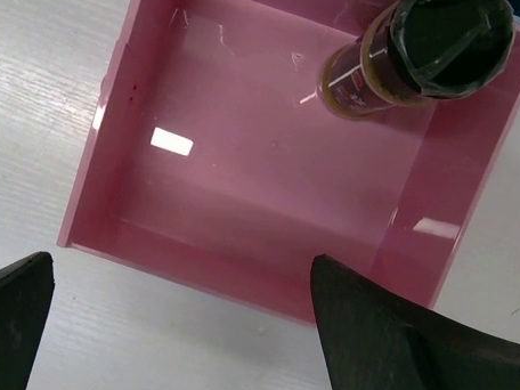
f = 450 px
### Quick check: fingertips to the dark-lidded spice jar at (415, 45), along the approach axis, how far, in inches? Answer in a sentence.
Only counting the approach direction, the dark-lidded spice jar at (415, 45) is forward of the fingertip plane by 2.1 inches.

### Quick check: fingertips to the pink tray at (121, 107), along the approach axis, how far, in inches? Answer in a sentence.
Only counting the approach direction, the pink tray at (121, 107) is forward of the fingertip plane by 3.5 inches.

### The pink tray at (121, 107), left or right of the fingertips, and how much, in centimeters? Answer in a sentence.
The TCP must translate sideways to align with the pink tray at (121, 107), by 3.0 centimeters left.

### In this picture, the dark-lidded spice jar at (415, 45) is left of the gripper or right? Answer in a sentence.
In the photo, the dark-lidded spice jar at (415, 45) is found to the right of the gripper.

